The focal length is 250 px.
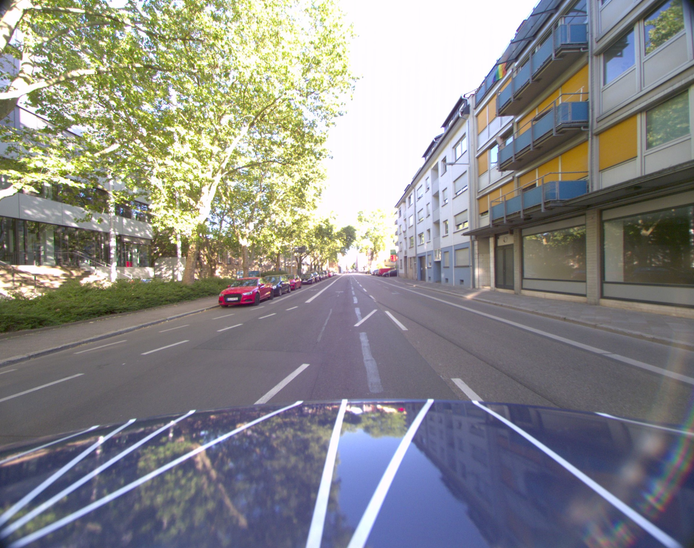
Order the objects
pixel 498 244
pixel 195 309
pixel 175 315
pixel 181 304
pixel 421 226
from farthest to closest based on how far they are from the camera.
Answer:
pixel 421 226, pixel 498 244, pixel 181 304, pixel 195 309, pixel 175 315

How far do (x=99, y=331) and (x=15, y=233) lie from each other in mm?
17500

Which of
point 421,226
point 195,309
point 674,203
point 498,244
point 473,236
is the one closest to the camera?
point 674,203

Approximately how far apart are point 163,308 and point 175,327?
4.07 m

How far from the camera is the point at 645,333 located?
19.9 feet

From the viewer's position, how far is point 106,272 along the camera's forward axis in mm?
22358

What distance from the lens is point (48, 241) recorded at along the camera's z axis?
18949 millimetres

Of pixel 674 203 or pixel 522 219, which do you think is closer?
pixel 674 203

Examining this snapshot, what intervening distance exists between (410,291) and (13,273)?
2125cm

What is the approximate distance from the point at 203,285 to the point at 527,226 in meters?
18.1

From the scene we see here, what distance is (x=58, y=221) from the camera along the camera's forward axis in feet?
61.3

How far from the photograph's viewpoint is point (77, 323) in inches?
319

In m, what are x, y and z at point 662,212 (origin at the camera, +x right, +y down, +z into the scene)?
(8.76, -1.71, 7.10)

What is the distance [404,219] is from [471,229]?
23273 millimetres

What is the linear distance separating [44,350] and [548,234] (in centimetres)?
1715

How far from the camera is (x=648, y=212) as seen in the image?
24.4ft

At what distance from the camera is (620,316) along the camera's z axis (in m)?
7.80

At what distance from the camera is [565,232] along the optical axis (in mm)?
10530

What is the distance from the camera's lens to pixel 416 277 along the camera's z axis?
106ft

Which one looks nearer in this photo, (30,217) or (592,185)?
(592,185)

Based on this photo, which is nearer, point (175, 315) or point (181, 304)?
point (175, 315)

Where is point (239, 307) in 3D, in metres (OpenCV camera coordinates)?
(-5.54, 1.72, 13.06)

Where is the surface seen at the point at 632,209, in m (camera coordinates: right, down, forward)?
(8.78, -1.97, 7.86)
